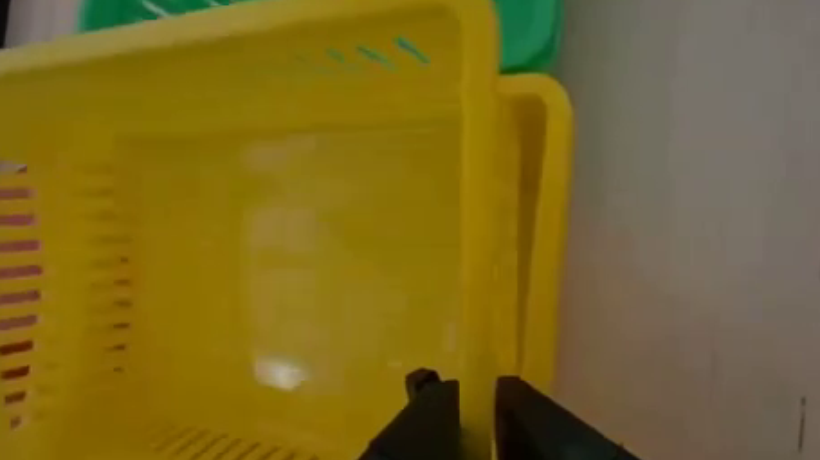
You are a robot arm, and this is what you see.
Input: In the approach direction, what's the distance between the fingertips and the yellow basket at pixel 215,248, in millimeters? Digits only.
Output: 79
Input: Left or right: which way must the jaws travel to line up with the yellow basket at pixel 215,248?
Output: left
